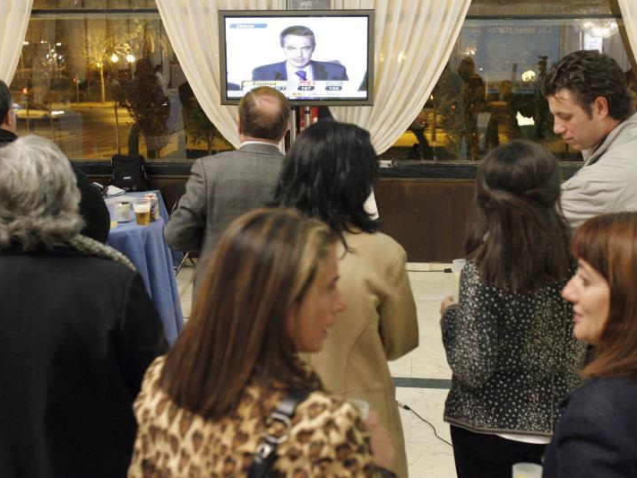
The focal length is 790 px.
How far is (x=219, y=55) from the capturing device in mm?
5760

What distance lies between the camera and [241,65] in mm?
5570

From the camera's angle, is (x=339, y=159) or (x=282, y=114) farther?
(x=282, y=114)

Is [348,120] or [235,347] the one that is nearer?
[235,347]

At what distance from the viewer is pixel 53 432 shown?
177cm

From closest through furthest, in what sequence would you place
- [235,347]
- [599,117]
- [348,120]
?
1. [235,347]
2. [599,117]
3. [348,120]

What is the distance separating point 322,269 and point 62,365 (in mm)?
796

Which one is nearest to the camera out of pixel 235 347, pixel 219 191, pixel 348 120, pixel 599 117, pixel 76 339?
pixel 235 347

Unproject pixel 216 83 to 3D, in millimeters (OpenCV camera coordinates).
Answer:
(-796, -1208, 6134)

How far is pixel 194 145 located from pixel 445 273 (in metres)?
2.35

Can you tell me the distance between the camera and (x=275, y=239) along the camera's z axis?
1229 mm

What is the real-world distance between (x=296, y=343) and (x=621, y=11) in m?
5.52

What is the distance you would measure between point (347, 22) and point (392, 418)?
390 centimetres

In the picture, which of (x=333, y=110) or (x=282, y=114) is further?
(x=333, y=110)

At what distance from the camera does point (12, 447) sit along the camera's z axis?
1806mm

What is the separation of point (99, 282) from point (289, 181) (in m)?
0.57

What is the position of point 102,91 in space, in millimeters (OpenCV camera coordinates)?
(-1826, -1243, 6649)

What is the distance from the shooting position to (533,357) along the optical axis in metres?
1.94

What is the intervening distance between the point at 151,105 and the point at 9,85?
1.16 metres

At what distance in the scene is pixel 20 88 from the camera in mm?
6682

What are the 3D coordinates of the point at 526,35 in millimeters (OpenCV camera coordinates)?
(1645, -1610, 6253)

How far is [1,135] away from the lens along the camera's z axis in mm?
2972

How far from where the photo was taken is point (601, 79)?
2.41 m
